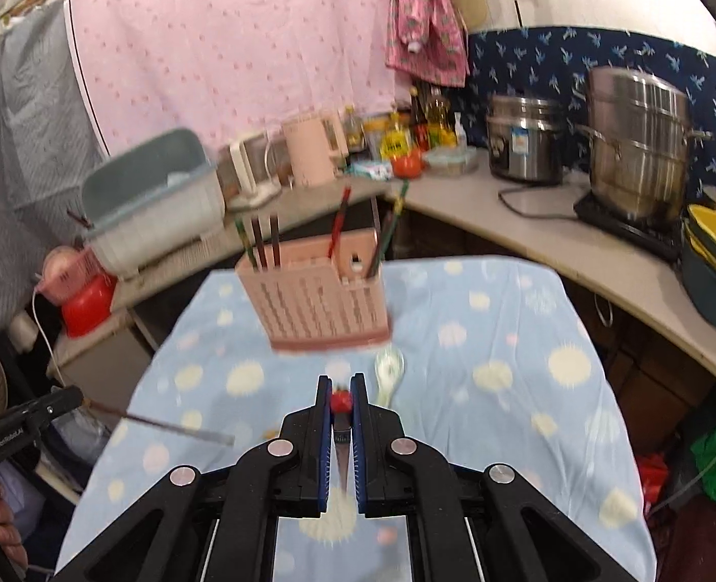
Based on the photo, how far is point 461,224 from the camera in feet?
2.181

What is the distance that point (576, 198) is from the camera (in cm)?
70.0

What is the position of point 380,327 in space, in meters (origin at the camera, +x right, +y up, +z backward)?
(0.031, -0.050, -0.434)

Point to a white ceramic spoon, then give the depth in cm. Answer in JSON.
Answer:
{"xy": [388, 368], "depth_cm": 39.6}

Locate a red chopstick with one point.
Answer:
[341,401]

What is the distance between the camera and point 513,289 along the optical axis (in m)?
0.465

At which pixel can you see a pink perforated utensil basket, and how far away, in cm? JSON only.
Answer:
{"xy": [319, 297], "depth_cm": 39.9}

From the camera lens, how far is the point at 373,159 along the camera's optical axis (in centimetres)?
108.4

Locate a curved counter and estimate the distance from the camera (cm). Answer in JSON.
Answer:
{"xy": [595, 250], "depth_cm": 49.3}

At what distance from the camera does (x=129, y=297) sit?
59.9 centimetres

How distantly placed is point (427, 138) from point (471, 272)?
0.770 metres

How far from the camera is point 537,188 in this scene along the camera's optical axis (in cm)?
77.3

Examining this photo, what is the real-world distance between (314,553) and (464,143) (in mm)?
1302

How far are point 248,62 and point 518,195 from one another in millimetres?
927

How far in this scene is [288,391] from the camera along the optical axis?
0.400 meters

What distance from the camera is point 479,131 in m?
1.175

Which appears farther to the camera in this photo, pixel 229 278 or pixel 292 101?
pixel 292 101

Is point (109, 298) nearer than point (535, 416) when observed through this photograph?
No

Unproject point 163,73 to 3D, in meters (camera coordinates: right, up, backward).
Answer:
(-0.574, 0.679, -0.655)

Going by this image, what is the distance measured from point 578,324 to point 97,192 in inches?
45.26

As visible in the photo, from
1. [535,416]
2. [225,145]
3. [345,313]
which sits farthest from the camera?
[225,145]
